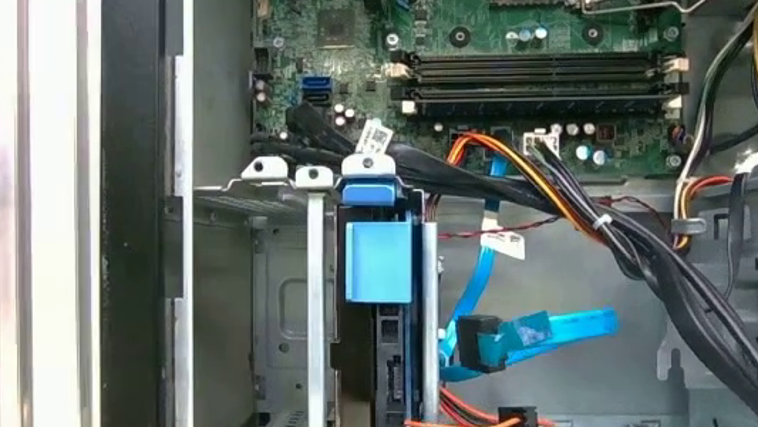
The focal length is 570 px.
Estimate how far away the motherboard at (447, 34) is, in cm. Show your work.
True span ≈ 24.3 cm
Opposite edges: (253, 34), (681, 34)
Span in the image = 681 - 253 = 428 px
Depth = focal length * true span / span in the image = 570 * 24.3 / 428 = 32.4 cm
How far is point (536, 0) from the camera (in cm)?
31.9
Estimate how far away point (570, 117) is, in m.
0.31
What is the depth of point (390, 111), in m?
0.32
